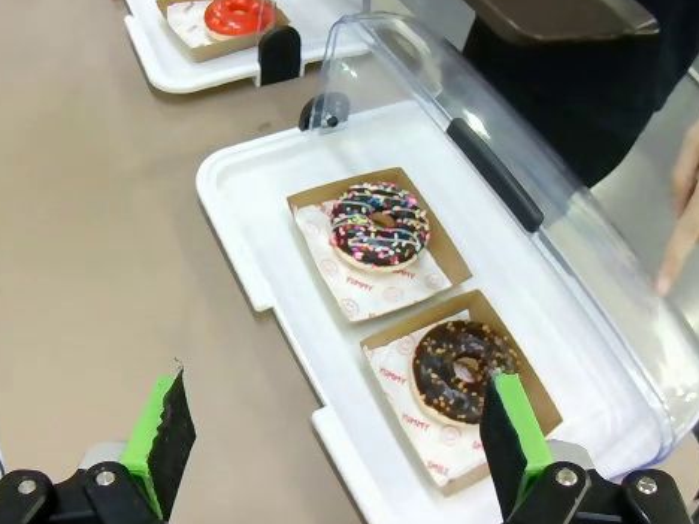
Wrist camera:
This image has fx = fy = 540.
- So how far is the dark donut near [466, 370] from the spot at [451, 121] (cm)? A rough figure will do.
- About 21 centimetres apart.
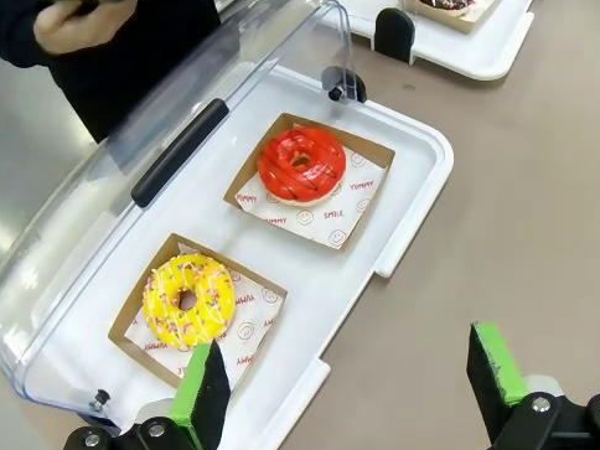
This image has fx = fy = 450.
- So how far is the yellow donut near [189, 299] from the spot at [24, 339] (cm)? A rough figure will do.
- About 19 centimetres apart.
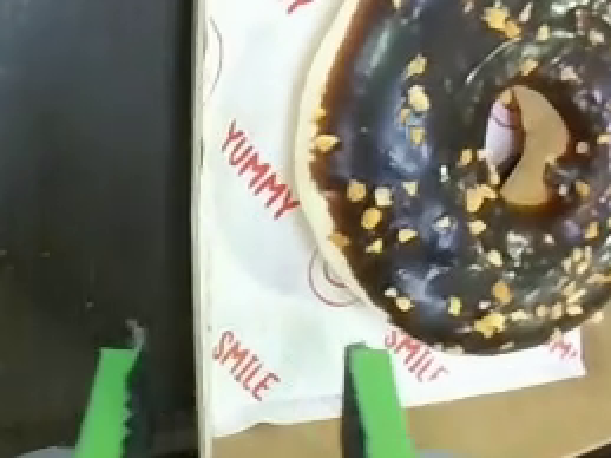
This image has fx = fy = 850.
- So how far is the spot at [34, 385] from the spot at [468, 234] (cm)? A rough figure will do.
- About 9 centimetres apart.
